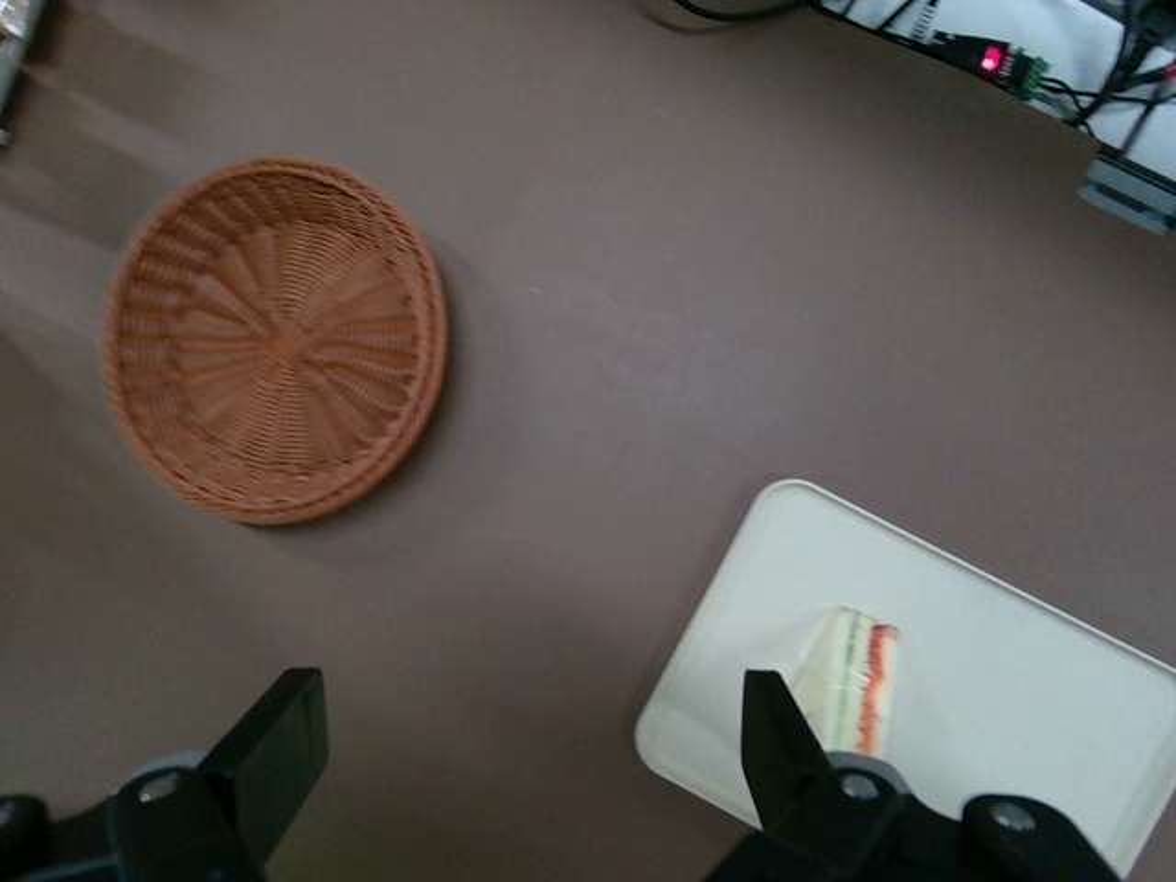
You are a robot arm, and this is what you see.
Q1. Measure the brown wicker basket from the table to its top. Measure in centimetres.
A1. 6.1 cm

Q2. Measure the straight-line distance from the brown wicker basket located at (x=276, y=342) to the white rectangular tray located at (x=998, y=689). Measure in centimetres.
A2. 65.5 cm

